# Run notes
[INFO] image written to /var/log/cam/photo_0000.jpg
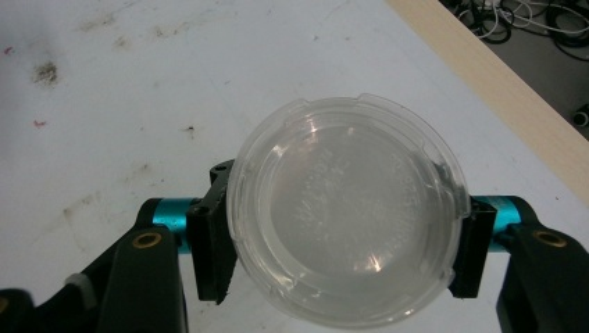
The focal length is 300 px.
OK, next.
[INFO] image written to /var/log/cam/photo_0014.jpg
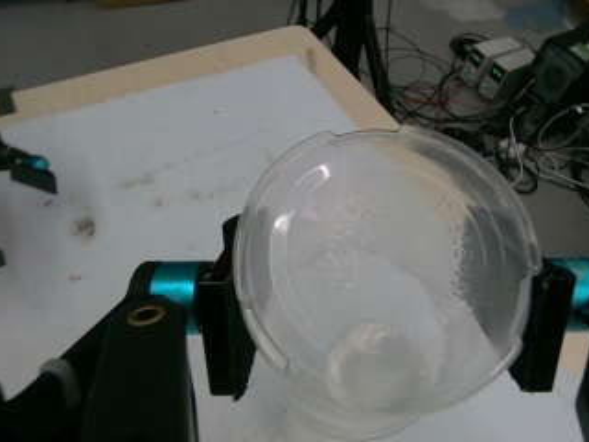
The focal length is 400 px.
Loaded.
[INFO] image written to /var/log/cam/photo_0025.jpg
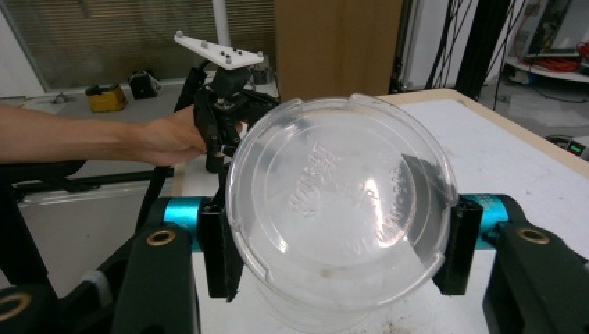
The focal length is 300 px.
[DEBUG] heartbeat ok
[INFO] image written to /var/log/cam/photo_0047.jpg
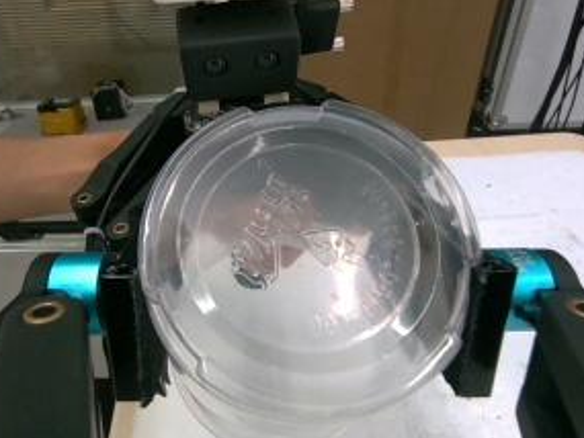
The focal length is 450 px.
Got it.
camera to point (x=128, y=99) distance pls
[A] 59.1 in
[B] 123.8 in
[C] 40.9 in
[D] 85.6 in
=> [D] 85.6 in
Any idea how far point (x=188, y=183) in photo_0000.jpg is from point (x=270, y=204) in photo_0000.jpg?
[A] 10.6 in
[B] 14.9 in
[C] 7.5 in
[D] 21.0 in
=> [C] 7.5 in
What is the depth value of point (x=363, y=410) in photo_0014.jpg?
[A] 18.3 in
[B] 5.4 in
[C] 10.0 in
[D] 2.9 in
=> [D] 2.9 in
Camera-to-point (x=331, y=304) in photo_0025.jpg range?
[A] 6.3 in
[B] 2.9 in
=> [B] 2.9 in
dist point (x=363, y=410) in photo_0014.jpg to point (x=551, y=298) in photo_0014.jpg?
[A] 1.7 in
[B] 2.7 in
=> [A] 1.7 in
